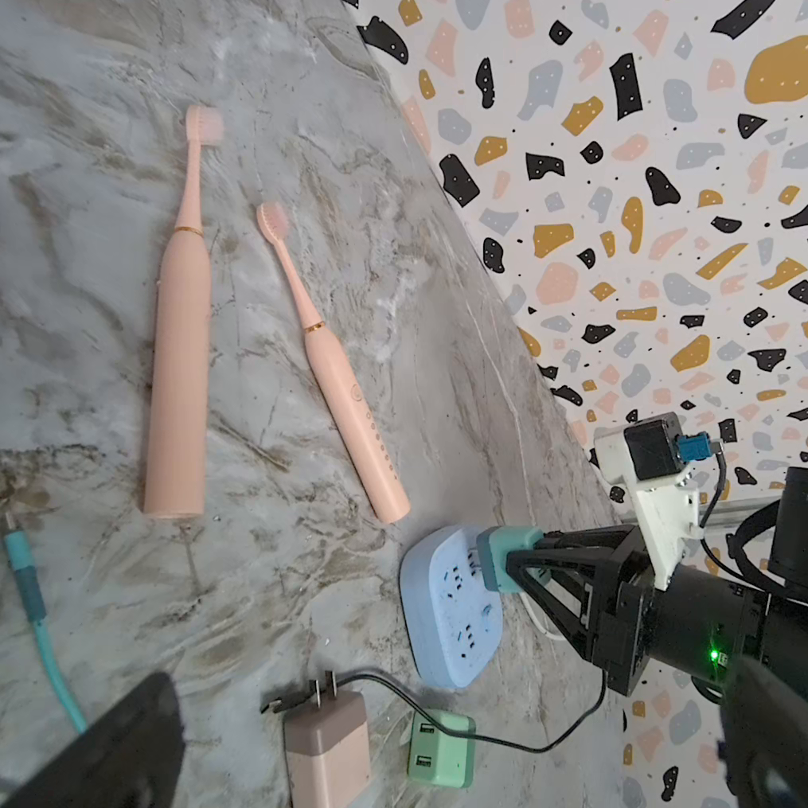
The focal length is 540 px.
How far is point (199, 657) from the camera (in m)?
0.253
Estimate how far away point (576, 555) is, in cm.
34.2
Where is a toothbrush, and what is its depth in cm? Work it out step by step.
Pixel: (327, 357)
Edges: (262, 205), (397, 520)
Apparent size = sqrt((397 - 262)^2 + (520 - 205)^2) = 343 px
Real size: about 20.9 cm
Distance from the camera = focal length * real size / apparent size = 540 * 20.9 / 343 = 32.9 cm
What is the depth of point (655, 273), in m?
0.650
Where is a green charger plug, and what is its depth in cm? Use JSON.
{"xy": [439, 755], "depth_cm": 35.1}
